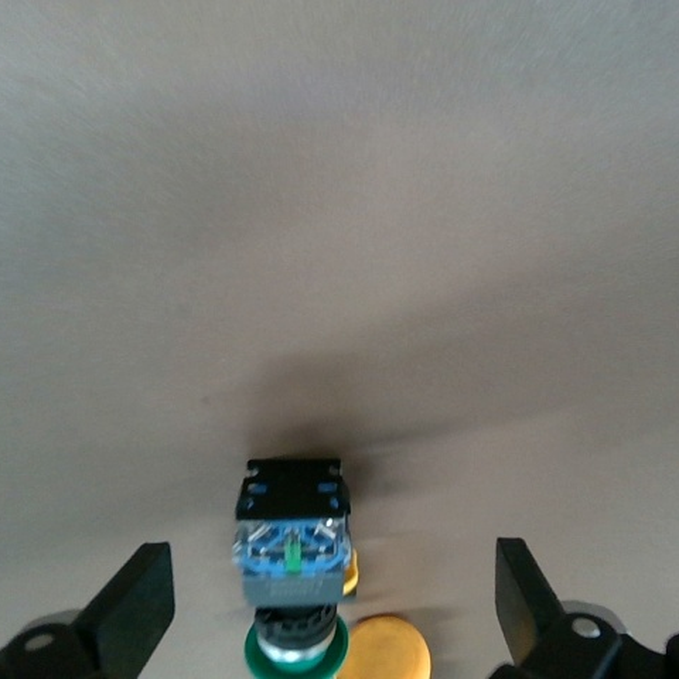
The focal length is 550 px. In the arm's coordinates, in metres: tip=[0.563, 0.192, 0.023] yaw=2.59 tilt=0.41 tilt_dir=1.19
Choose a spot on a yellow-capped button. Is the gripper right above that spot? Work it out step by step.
Yellow-capped button: at (388, 648)
Where the gripper would land: (337, 537)
Gap right in the image ≈ 0.016 m
Gap up in the image ≈ -0.078 m
Image right, in the arm's axes = (cos(yaw), sin(yaw)) = (cos(2.59), sin(2.59)) = (-0.852, 0.524)
Image up, in the arm's axes = (-sin(yaw), cos(yaw)) = (-0.524, -0.852)
Move = gap right × image right + gap up × image up = 0.016 × (-0.852, 0.524) + (-0.078) × (-0.524, -0.852) = (0.027, 0.075) m
New position = tip + move = (0.563, 0.192) + (0.027, 0.075) = (0.590, 0.267) m
Distance to move = √(0.027² + 0.075²) = 0.080 m
Lined up (within 0.02 m)? 0.080 ≥ 0.02, so no
